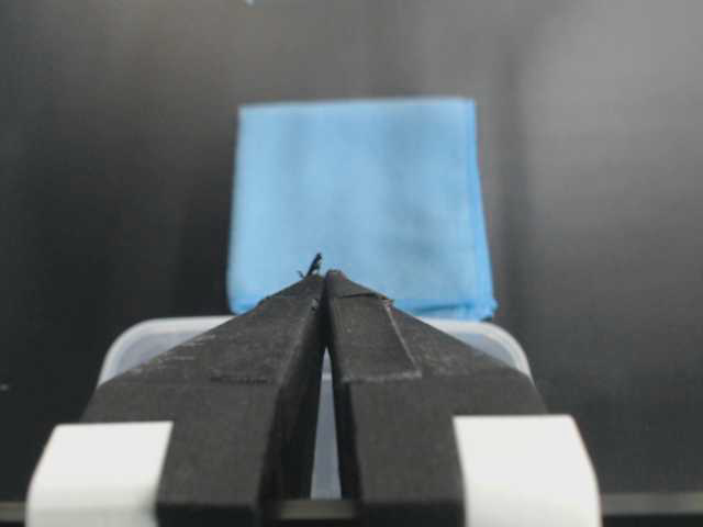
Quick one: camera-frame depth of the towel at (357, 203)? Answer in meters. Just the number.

0.432

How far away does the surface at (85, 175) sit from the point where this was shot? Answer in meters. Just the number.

0.462

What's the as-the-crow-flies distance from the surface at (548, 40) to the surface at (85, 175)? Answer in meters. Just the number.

0.333

